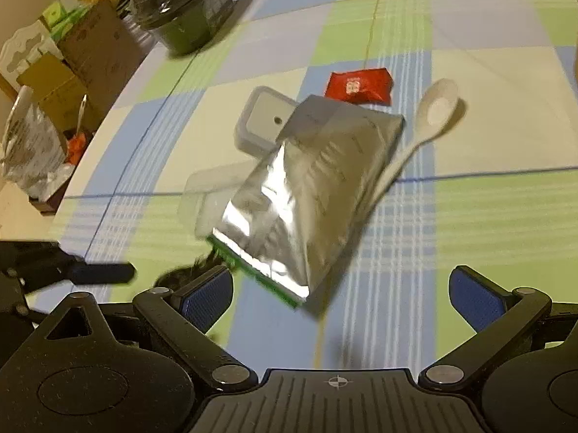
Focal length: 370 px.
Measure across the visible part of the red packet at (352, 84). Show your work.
Physical size ≈ 6.8 cm
Endpoints: (327, 83), (392, 87)
Apparent size = √((392 − 327)² + (87 − 83)²) = 65 px
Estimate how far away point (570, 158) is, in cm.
25.8
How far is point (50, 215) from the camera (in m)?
0.888
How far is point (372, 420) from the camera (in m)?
0.047
